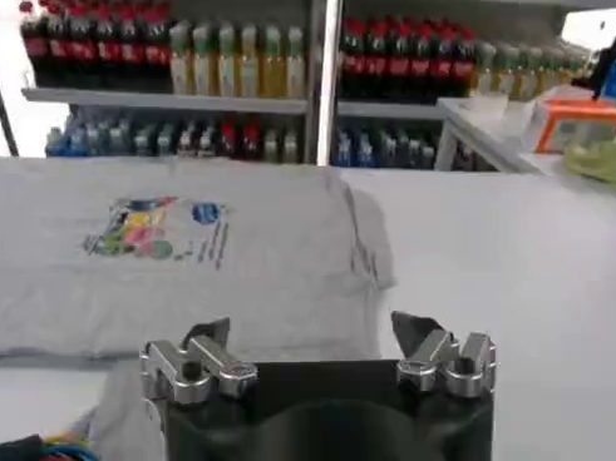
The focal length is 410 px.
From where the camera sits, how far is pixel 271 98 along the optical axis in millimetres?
1315

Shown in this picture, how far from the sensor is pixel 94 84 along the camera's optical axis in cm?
125.6

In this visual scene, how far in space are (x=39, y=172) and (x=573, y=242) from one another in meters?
0.716

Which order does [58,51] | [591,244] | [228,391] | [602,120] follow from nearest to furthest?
[228,391], [591,244], [602,120], [58,51]

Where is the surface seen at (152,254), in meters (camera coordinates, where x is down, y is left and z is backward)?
(0.025, 0.159, -0.415)

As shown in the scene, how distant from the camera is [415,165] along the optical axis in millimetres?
1448

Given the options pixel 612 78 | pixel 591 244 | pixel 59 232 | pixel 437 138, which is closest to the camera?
pixel 59 232

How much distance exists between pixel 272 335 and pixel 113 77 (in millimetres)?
1229

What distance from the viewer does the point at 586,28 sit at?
1535 mm

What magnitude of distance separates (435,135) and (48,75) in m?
1.310

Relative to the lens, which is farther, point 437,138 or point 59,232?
point 437,138

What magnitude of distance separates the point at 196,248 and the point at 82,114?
1.360m

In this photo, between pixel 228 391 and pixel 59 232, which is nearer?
pixel 228 391

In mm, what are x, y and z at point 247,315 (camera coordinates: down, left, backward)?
(72, 52, -350)

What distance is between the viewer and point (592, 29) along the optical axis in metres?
1.494

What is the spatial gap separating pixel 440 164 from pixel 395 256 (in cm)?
89.8

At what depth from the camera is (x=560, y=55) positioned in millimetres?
1347

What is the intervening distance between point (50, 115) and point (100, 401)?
6.605ft

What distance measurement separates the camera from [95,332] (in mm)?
319

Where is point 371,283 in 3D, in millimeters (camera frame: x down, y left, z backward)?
(52, -62, -398)

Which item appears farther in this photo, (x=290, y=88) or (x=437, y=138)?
(x=437, y=138)

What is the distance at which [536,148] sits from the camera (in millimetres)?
819

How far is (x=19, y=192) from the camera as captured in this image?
0.512m
